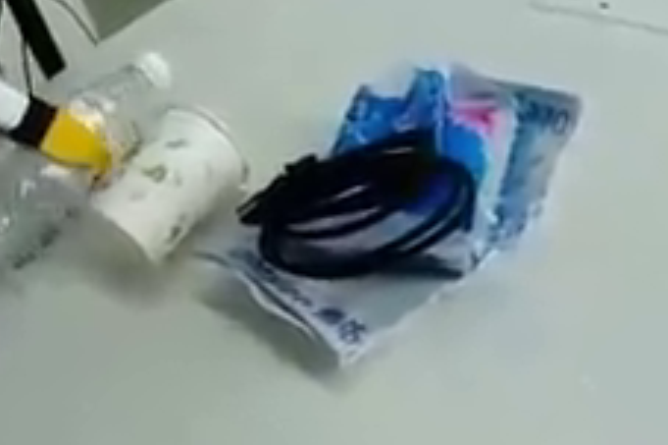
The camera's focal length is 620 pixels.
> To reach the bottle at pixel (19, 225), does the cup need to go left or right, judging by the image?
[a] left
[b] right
a
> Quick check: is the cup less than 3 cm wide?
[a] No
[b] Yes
a
